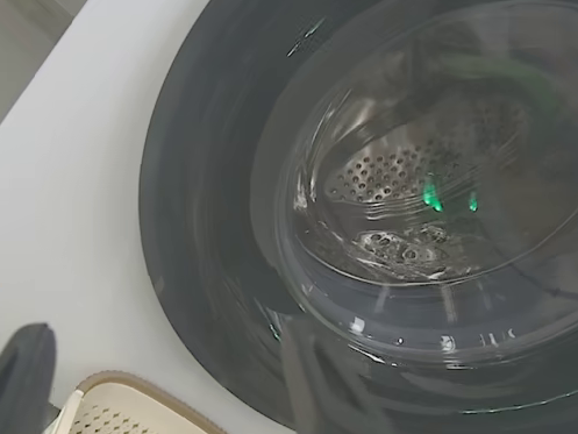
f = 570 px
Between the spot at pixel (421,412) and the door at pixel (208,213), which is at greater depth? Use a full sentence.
Out of the spot at pixel (421,412) and the door at pixel (208,213), the one further from the camera is the spot at pixel (421,412).
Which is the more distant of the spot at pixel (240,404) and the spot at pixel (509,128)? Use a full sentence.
Of the spot at pixel (240,404) and the spot at pixel (509,128), the more distant from the viewpoint is the spot at pixel (240,404).
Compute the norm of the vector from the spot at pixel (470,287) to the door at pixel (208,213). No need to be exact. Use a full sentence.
Taking depth into account, the spot at pixel (470,287) and the door at pixel (208,213) are 256 mm apart.
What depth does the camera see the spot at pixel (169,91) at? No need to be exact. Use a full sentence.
The spot at pixel (169,91) is at a depth of 352 mm.
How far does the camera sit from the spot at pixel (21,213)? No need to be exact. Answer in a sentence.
The camera's distance to the spot at pixel (21,213) comes out to 420 mm.
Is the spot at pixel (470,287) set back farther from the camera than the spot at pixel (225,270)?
yes
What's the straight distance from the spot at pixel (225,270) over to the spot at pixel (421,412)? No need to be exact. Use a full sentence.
From the spot at pixel (225,270) to the spot at pixel (421,412) it is 217 mm.
